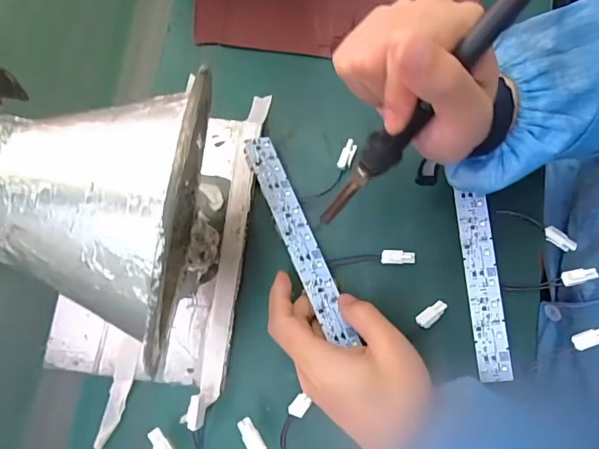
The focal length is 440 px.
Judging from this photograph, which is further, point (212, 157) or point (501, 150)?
point (212, 157)

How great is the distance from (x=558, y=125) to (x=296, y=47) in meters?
0.235

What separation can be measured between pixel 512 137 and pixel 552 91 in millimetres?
38

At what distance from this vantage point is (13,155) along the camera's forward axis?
229mm

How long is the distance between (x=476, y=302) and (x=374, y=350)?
10.2 cm

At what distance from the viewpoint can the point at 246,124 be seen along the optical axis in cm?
38.8

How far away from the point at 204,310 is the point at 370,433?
0.162 meters

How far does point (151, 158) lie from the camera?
0.229m

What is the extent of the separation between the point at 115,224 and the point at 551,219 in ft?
1.427

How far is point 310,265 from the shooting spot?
1.076 ft

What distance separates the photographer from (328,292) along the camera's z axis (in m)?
0.320

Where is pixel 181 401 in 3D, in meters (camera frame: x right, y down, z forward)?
(-0.087, 0.135, 0.341)

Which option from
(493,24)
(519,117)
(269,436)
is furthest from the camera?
(269,436)

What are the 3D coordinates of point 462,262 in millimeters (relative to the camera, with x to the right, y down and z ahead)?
(129, 30, 332)

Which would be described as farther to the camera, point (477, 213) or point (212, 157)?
point (212, 157)

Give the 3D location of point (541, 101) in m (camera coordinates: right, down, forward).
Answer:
(0.160, -0.081, 0.275)

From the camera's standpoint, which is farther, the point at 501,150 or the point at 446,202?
the point at 446,202

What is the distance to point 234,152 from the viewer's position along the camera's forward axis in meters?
0.385

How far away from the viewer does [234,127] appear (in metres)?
0.390

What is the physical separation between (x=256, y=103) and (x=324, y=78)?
0.209 ft

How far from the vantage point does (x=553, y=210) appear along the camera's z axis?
0.456 metres

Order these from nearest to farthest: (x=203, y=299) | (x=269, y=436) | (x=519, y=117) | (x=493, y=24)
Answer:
1. (x=493, y=24)
2. (x=519, y=117)
3. (x=269, y=436)
4. (x=203, y=299)

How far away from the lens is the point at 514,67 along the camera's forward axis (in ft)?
0.925
